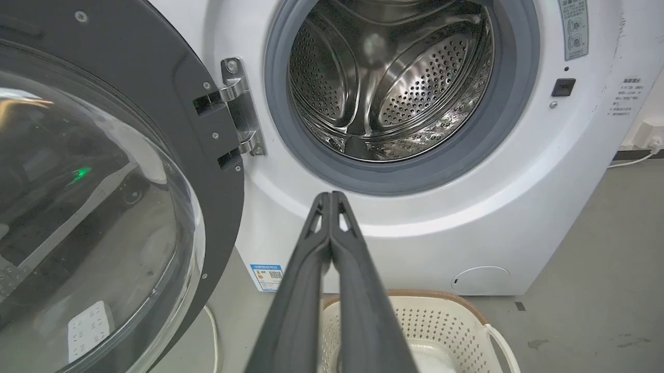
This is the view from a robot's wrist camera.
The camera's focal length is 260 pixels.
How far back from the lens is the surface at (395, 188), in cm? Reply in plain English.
The camera sees the surface at (395, 188) at a depth of 41.9 centimeters.
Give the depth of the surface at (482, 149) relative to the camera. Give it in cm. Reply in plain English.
In this image, the depth of the surface at (482, 149) is roughly 36.0 centimeters.
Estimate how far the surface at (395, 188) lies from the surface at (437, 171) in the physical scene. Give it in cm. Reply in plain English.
The actual distance between the surface at (437, 171) and the surface at (395, 188) is close to 7.0 centimeters.
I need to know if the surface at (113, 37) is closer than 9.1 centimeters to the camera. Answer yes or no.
No
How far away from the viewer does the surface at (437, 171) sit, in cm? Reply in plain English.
In this image, the depth of the surface at (437, 171) is roughly 39.3 centimeters.
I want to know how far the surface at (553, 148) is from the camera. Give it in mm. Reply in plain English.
The estimated depth of the surface at (553, 148) from the camera is 341 millimeters.
